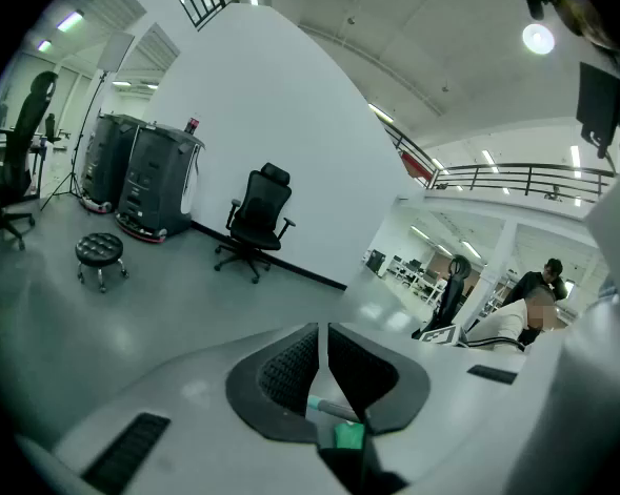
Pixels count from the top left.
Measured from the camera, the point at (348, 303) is 2.15 meters away.
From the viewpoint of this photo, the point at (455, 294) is 0.78 meters away.
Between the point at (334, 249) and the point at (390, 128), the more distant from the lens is the point at (390, 128).
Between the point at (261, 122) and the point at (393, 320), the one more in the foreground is the point at (261, 122).
